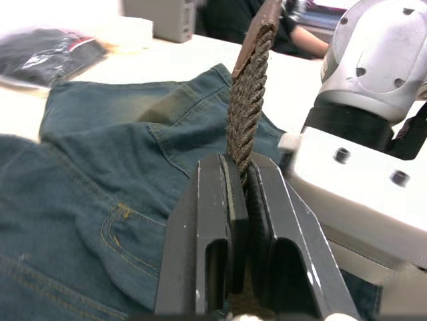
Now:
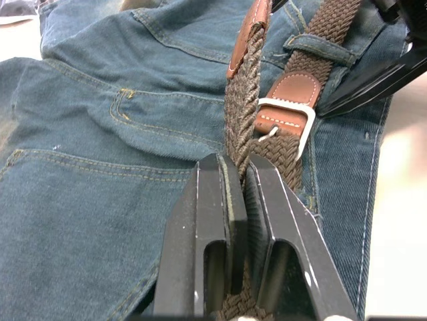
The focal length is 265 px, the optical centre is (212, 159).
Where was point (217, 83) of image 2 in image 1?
hidden
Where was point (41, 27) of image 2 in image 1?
[48, 101]
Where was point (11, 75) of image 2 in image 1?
[2, 153]
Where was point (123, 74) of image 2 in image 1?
[124, 188]
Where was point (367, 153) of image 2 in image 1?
out of view
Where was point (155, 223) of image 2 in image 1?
out of view
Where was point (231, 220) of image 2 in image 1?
on the gripper
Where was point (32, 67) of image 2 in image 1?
[29, 152]
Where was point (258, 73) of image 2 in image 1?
moved
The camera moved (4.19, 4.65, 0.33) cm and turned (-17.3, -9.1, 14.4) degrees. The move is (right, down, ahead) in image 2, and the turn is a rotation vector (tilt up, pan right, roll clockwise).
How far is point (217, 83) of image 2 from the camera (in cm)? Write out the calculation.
Match in image 1: hidden, so can't triangulate
Depth by eye ≈ 22.4 cm
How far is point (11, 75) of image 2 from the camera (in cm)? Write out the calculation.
Match in image 1: (2, 153)
Lens distortion: small
Without the rotation = (2, 153) rotated by (17.3, 9.1, -14.4) degrees = (54, 120)
Parallax in y = 120 - 75 = 45 px
Pixels from centre = 120 - 159 = -39 px
Depth = (focal length · move down - pixels from centre · move ahead) / parallax = (265 · 4.65 - (-39) · 0.33) / 45 = (1232.25 - (-12.87)) / 45 = 1245.12 / 45 = 27.7 cm
